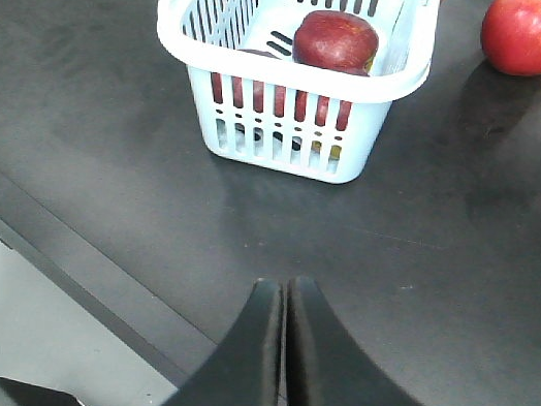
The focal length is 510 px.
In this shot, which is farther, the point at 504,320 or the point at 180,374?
the point at 504,320

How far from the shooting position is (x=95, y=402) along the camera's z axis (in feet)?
3.18

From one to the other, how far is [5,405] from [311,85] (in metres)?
0.69

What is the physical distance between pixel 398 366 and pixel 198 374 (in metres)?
0.34

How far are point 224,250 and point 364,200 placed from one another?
135 mm

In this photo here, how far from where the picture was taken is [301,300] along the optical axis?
10.5 centimetres

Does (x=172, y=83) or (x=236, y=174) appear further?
(x=172, y=83)

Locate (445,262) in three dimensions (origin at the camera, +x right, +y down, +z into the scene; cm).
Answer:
(14.7, 5.1, 43.1)

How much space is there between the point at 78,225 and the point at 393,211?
272 millimetres

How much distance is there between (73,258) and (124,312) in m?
0.05

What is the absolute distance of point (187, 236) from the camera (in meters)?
0.44

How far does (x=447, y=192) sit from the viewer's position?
0.47 m

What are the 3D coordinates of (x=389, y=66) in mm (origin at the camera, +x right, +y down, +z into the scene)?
(109, -125, 465)

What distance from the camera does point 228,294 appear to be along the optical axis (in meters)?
0.41

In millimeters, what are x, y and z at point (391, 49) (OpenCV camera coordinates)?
(121, -154, 506)

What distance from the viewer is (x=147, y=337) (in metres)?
0.32

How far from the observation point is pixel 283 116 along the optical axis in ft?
1.36

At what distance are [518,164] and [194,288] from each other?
0.33 metres

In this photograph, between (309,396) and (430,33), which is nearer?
(309,396)

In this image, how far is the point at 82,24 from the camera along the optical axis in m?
0.58

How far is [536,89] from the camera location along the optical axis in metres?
0.55

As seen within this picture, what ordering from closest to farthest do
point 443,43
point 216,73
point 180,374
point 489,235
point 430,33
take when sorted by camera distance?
1. point 180,374
2. point 430,33
3. point 216,73
4. point 489,235
5. point 443,43

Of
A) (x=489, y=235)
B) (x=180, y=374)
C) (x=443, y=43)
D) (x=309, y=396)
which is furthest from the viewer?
(x=443, y=43)
